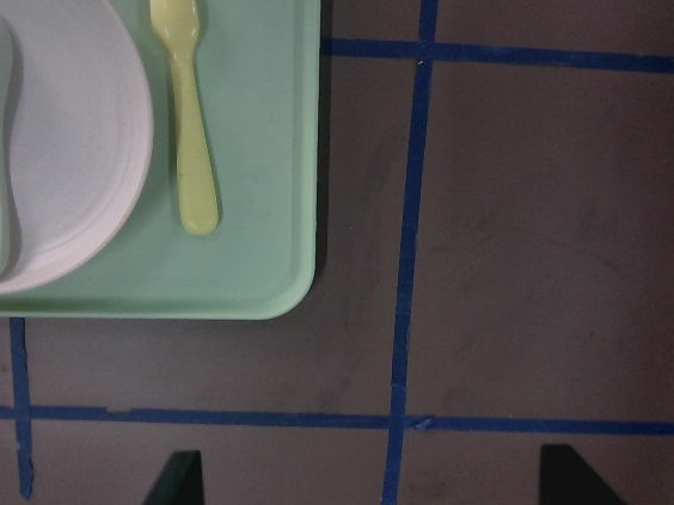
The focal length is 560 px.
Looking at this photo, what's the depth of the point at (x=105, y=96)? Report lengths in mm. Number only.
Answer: 313
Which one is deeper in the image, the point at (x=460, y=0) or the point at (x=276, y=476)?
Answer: point at (x=276, y=476)
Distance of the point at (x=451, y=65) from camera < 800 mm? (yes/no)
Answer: yes
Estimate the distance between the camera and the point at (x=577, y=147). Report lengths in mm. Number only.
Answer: 342
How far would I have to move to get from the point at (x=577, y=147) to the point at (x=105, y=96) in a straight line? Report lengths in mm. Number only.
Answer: 280
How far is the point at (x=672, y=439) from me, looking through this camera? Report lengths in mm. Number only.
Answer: 385
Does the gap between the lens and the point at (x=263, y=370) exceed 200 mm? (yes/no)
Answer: yes
